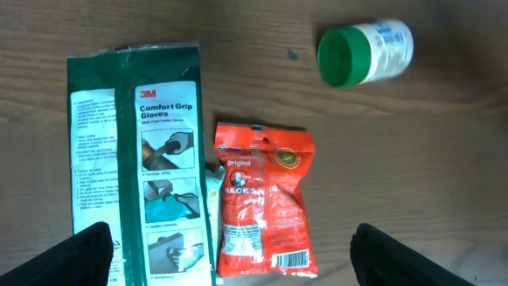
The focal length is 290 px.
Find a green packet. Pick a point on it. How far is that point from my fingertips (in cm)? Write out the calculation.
Where the fingertips would meet: pixel (227, 239), depth ≈ 9.5 cm
Green packet: pixel (134, 85), depth ≈ 28.3 cm
Ahead = object depth - fingertip depth = 28.3 - 9.5 = 18.8 cm
Right of the fingertips ≈ -9.5 cm
Down from the fingertips ≈ -8.7 cm
Straight-line distance = sqrt(ahead^2 + right^2 + down^2) = sqrt(18.8^2 + (-9.5)^2 + (-8.7)^2) = 22.8 cm
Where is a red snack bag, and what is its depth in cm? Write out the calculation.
Location: (266, 155)
Edge pixels: (264, 127), (267, 271)
Size in pixels = sqrt((267 - 264)^2 + (271 - 127)^2) = 144 px
True size ≈ 15.3 cm
Distance = focal length * true size / size in pixels = 290 * 15.3 / 144 = 30.8 cm
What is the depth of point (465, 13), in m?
0.42
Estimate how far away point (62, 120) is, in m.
0.29
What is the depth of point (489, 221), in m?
0.39
